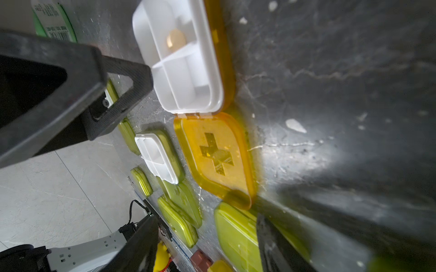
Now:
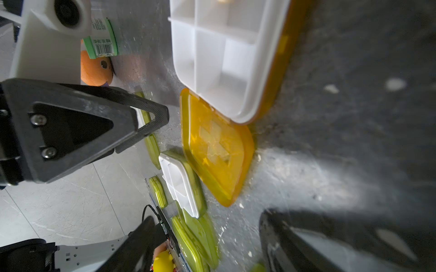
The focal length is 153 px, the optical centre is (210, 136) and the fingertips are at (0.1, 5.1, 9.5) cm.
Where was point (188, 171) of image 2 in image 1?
[162, 140]
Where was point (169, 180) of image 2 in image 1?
[147, 157]
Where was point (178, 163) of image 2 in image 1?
[153, 135]
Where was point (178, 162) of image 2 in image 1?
[152, 134]
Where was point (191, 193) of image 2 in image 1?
[168, 160]
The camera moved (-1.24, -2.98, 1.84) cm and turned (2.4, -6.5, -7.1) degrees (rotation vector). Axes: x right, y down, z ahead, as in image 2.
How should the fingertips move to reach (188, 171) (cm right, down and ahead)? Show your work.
Same point in image 1: (162, 140)
Lens distortion: small, but non-square pixels can throw off triangulation
Depth ≈ 16.6 cm
Right of the camera ≈ -2.4 cm
Down from the camera ≈ 3.5 cm
Offset = (right, down, depth) - fingertips = (-2.4, 3.5, 16.6) - (0.1, 5.1, 9.5) = (-2.5, -1.6, 7.1) cm
Would closing now pinch that exact spot? no
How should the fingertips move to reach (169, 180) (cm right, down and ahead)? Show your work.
Same point in image 1: (147, 157)
Lens distortion: small
With the camera's turn undone = (147, 157) rotated by (-2.4, 6.5, 7.1) degrees = (164, 156)
Disparity in y = 156 - 180 = -24 px
Pixels from centre = 156 - 136 = 20 px
Depth = (focal length × move down - pixels from centre × move ahead) / disparity = (153 × (-2.98) - 20 × 1.84) / (-24) = (-455.94 - 36.8) / (-24) = -492.74 / (-24) = 20.5 cm
Right of the camera ≈ -5.5 cm
Down from the camera ≈ 5.5 cm
Offset = (right, down, depth) - fingertips = (-5.5, 5.5, 20.5) - (0.1, 5.1, 9.5) = (-5.6, 0.4, 11.0) cm
Would closing now pinch that exact spot? no
